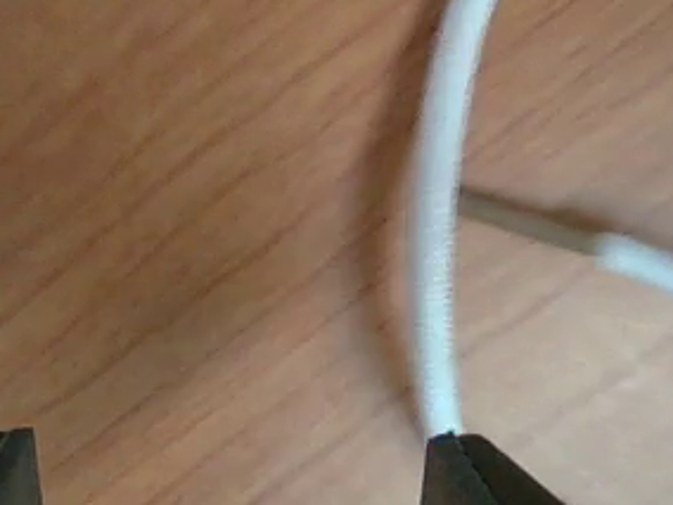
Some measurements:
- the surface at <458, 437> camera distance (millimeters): 91
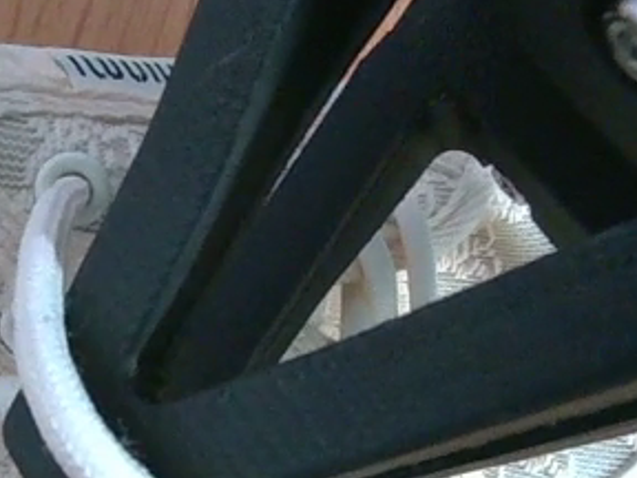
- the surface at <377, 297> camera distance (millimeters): 139
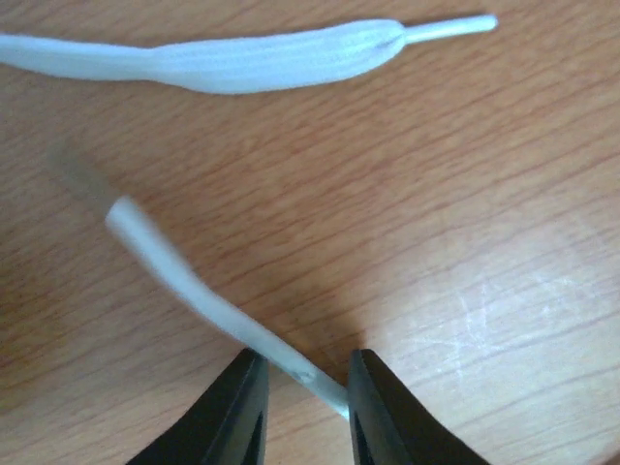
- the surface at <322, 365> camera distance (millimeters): 97
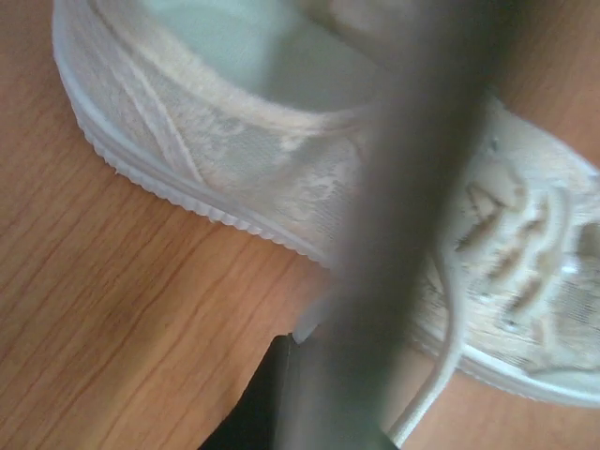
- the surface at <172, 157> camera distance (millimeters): 89
